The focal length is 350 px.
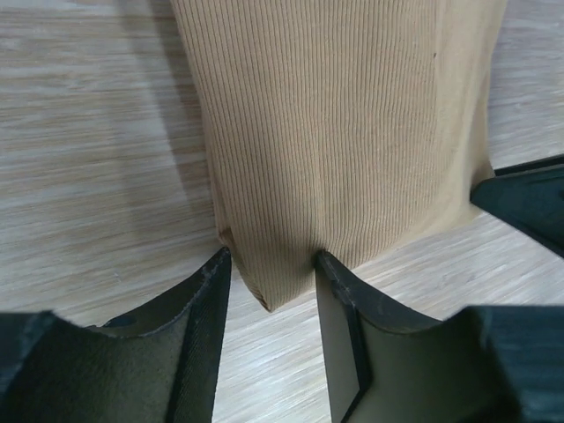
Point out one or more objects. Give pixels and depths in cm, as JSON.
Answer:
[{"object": "ribbed cloth", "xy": [335, 132], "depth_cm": 15.3}]

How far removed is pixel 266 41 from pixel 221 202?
62 mm

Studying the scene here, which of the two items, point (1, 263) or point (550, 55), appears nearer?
point (1, 263)

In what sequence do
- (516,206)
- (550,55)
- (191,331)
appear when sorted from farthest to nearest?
(550,55) > (516,206) > (191,331)

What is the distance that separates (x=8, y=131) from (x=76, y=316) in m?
0.069

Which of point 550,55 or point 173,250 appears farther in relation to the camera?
point 550,55

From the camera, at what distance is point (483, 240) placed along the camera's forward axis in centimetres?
25.7

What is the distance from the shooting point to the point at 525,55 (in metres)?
0.220

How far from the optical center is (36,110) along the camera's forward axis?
107mm

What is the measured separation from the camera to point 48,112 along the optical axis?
0.355 ft

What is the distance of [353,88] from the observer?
151 millimetres

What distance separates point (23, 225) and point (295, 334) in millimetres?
135

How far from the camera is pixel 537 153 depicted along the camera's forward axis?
26.1 cm

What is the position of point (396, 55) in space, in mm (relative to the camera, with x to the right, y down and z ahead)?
(51, -71, 153)

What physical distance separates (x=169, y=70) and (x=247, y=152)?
0.130ft

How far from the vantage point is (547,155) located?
26.9 cm

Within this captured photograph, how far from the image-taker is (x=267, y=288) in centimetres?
15.3

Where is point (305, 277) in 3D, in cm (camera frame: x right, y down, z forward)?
(1.0, 2.9, 16.0)
